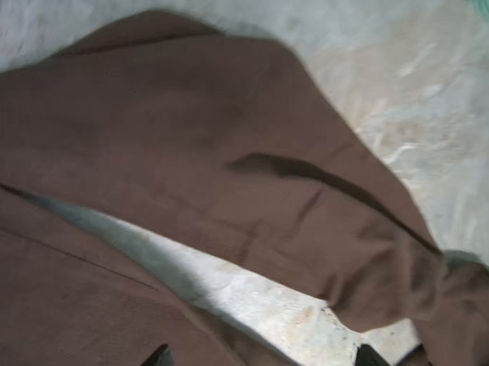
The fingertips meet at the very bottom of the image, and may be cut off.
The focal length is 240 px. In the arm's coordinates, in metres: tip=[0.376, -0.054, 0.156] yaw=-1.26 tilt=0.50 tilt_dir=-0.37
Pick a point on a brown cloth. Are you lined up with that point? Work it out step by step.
Brown cloth: pixel (175, 127)
Where the gripper would land: (211, 261)
Error right in the image ~ -0.029 m
Error up in the image ~ 0.118 m
Image right, in the arm's axes = (cos(yaw), sin(yaw)) = (cos(-1.26), sin(-1.26)) = (0.306, -0.952)
Image up, in the arm's axes = (-sin(yaw), cos(yaw)) = (0.952, 0.306)
Move = error right * image right + error up * image up = -0.029 * (0.306, -0.952) + 0.118 * (0.952, 0.306) = (0.103, 0.064) m
New position = tip + move = (0.376, -0.054) + (0.103, 0.064) = (0.479, 0.010) m
Distance to move = sqrt(0.103**2 + 0.064**2) = 0.121 m
Lined up (within 0.02 m)? 0.121 >= 0.02, so no
